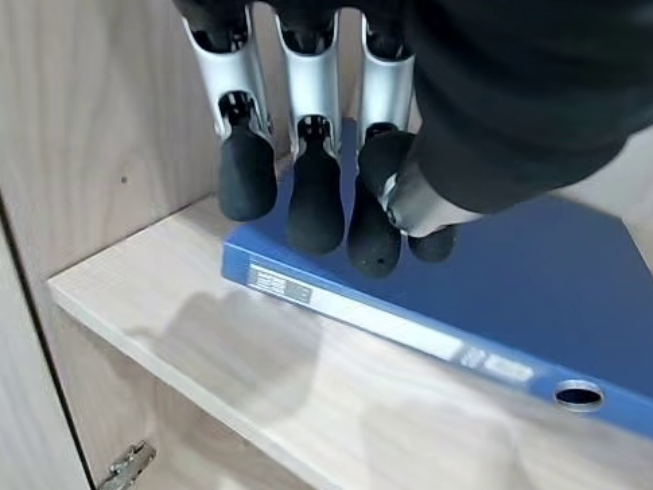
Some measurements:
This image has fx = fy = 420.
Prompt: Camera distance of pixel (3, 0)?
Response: Close to 0.156 m.

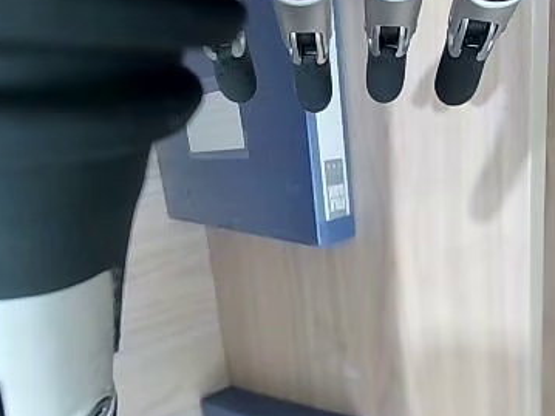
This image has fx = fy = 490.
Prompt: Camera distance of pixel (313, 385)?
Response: Close to 0.452 m.

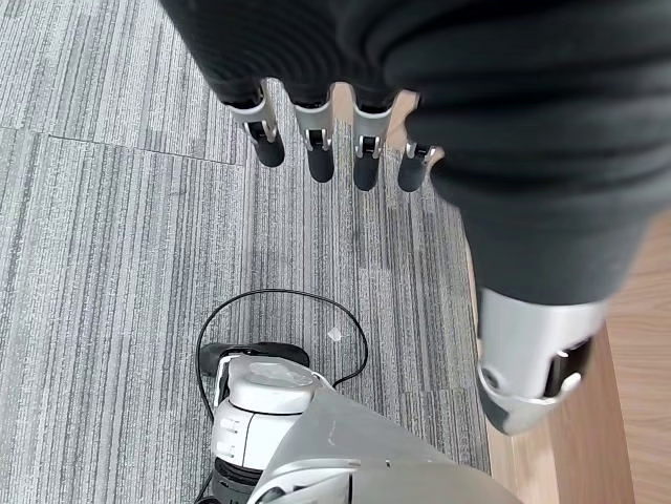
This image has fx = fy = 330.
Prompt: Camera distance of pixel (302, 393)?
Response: Close to 0.273 m.

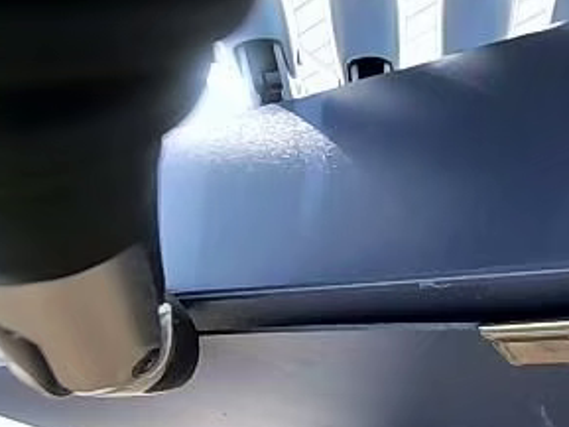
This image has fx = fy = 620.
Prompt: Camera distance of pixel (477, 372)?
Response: Close to 0.103 m.

